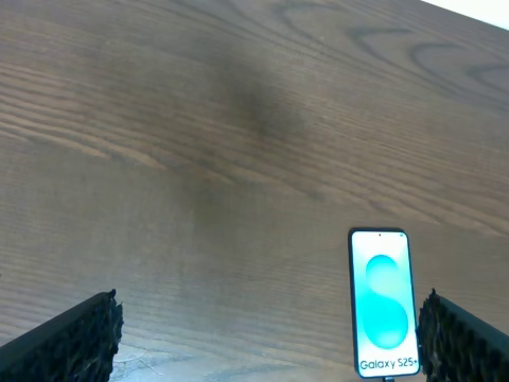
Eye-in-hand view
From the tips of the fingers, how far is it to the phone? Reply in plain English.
The phone lies roughly 32.9 cm from the fingertips.
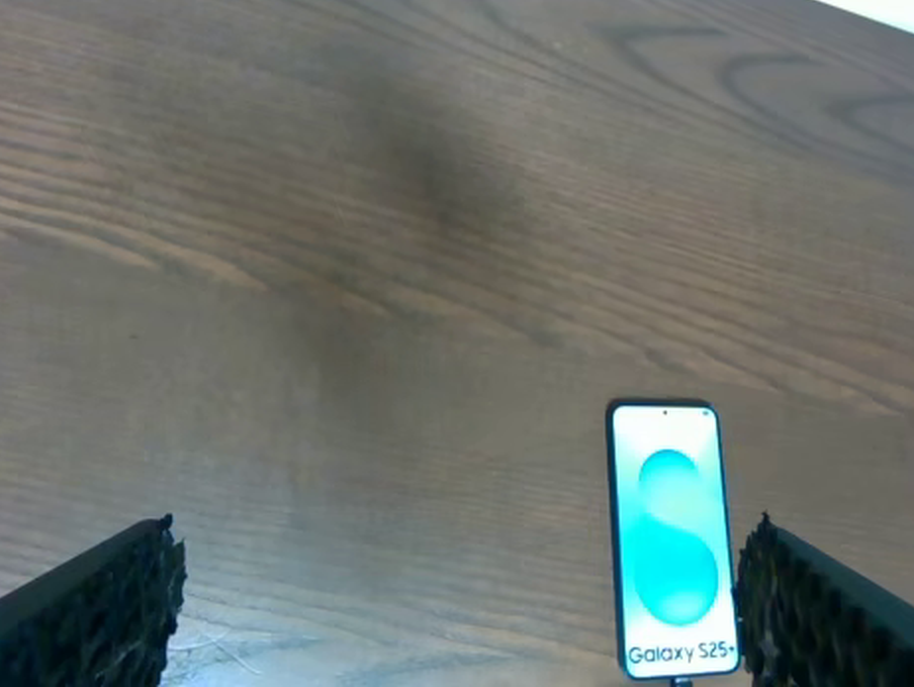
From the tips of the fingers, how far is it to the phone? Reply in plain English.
The phone lies roughly 32.9 cm from the fingertips.
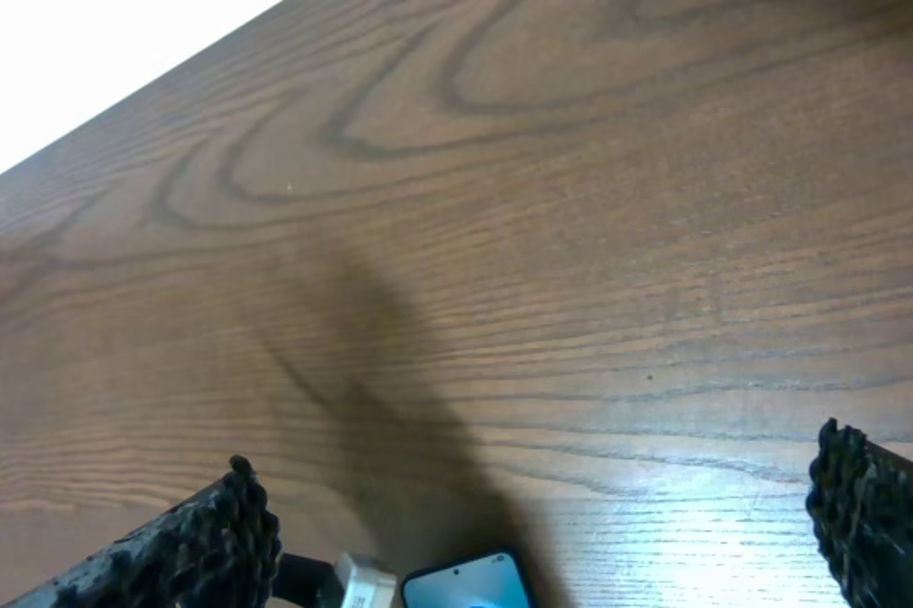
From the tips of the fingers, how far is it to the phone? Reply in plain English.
The phone lies roughly 26.5 cm from the fingertips.
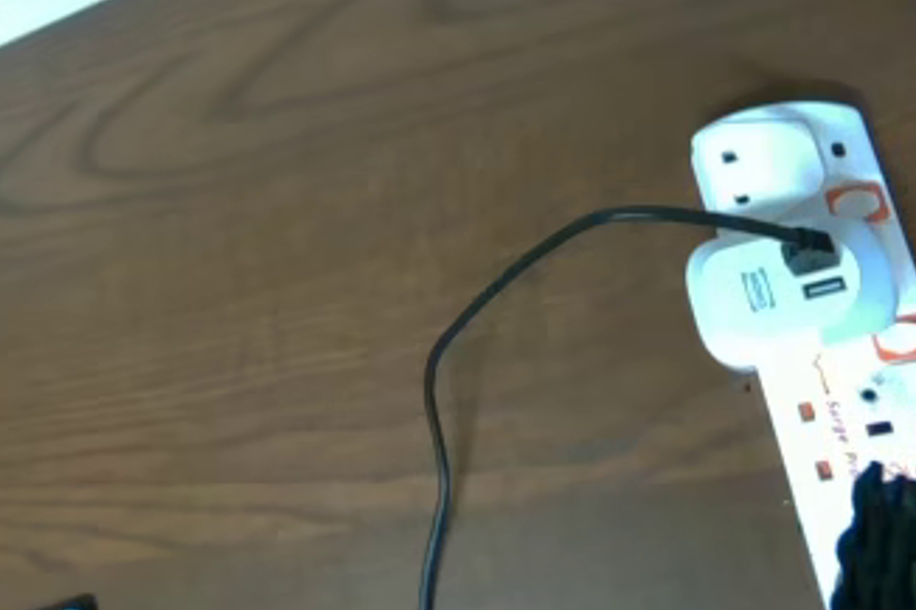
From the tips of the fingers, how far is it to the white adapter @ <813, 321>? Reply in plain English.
The white adapter @ <813, 321> lies roughly 27.7 cm from the fingertips.
